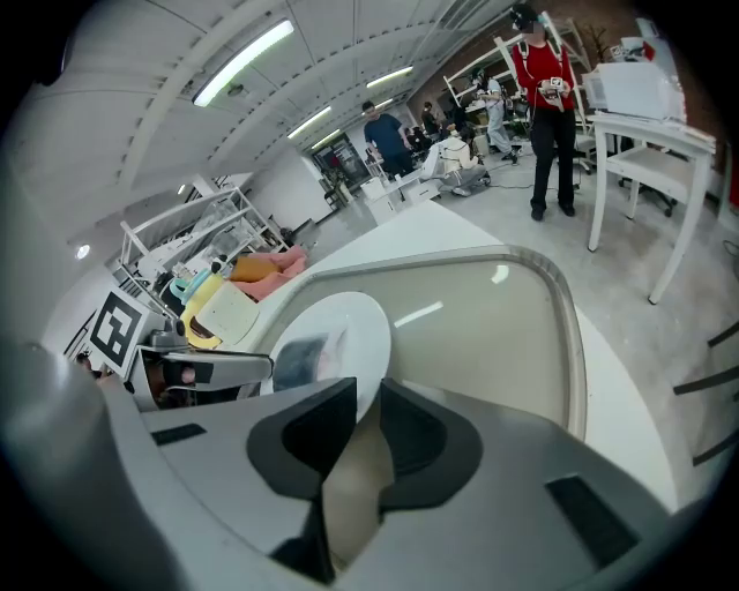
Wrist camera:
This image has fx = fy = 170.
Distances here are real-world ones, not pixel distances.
The vector from the point at (334, 334) to the point at (305, 165) has a length of 5.1 m.
The vector from the point at (323, 334) to the point at (422, 337) has a length of 0.1 m.
The vector from the point at (472, 201) to the point at (484, 171) has a length of 0.6 m.
The point at (263, 192) has a depth from the camera of 3.9 m.
